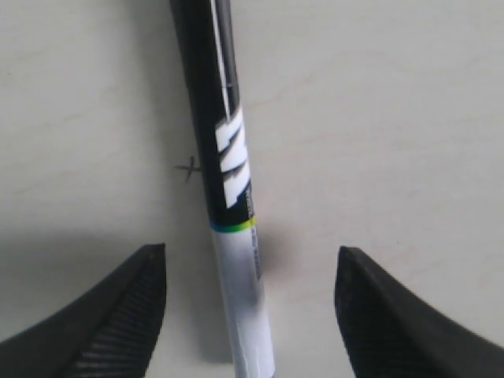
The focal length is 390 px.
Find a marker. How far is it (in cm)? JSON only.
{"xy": [201, 20], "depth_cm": 9.9}
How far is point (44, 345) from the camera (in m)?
0.066
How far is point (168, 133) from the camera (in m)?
0.122
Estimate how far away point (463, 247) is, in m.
0.133
